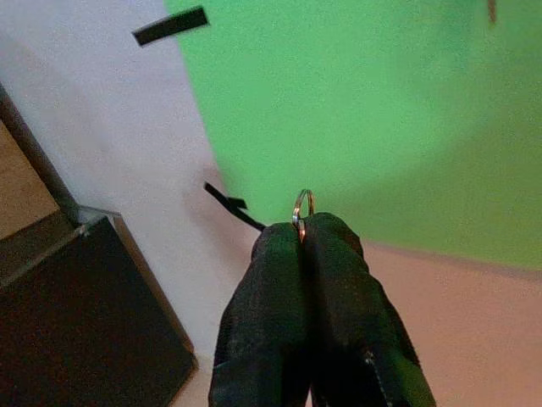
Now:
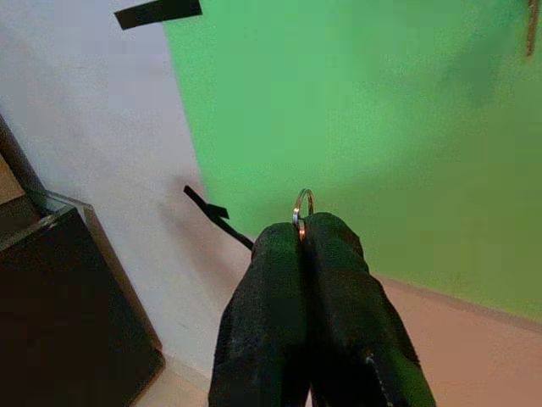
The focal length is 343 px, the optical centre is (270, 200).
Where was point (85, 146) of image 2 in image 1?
[112, 157]
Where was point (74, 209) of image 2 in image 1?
[105, 218]
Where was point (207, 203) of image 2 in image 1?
[226, 196]
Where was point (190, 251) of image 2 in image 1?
[214, 246]
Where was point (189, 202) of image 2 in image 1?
[210, 197]
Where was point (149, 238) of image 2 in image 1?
[175, 239]
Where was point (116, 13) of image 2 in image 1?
[134, 32]
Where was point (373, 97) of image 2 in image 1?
[368, 82]
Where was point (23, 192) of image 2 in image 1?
[57, 207]
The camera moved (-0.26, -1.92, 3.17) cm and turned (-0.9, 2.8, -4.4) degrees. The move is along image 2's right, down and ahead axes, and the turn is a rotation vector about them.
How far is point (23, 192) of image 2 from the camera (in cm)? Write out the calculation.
In image 1: (57, 207)
Lens distortion: small
Without the rotation = (57, 207) rotated by (0.9, -2.8, 4.4) degrees = (33, 184)
Shift in x = 33 - 23 = 10 px
Pixels from centre = 33 - 270 = -237 px
Depth = (focal length * move right - pixels from centre * move ahead) / shift = (343 * (-0.26) - (-237) * 3.17) / 10 = (-89.18 - (-751.29)) / 10 = 662.11 / 10 = 66.2 cm
